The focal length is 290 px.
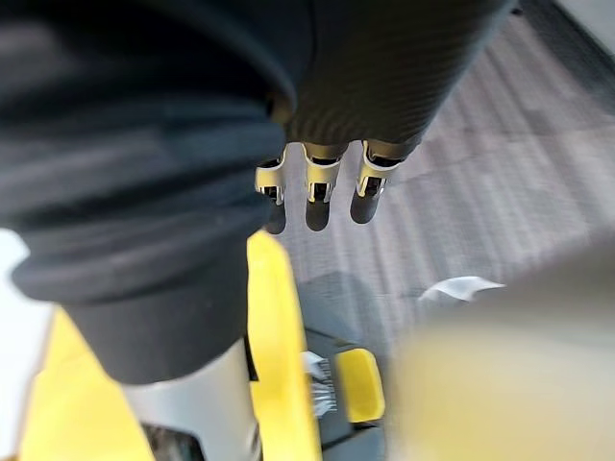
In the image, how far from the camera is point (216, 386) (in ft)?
0.206

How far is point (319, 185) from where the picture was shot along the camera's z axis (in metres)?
0.146

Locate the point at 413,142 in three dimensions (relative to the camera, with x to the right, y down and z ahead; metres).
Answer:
(0.037, -0.032, 0.093)

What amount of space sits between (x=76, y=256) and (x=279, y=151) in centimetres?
4.0

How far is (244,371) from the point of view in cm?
7.0

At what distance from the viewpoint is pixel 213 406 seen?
0.063 m

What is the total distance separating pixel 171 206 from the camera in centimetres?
4.7

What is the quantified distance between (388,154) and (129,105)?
8.9cm

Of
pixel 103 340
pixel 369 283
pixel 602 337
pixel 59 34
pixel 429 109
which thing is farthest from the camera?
pixel 369 283

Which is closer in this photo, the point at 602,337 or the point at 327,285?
the point at 602,337

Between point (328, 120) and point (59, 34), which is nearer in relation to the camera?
point (59, 34)

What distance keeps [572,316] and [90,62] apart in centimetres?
25.7

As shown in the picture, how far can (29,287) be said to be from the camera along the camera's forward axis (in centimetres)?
4.7

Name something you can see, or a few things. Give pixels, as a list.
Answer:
- pedal (356, 383)

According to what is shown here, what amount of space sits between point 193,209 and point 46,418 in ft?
1.205

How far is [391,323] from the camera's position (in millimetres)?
562

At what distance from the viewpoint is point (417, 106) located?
0.070 metres

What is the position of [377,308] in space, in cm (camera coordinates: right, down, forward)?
(15.9, 13.4, 58.6)
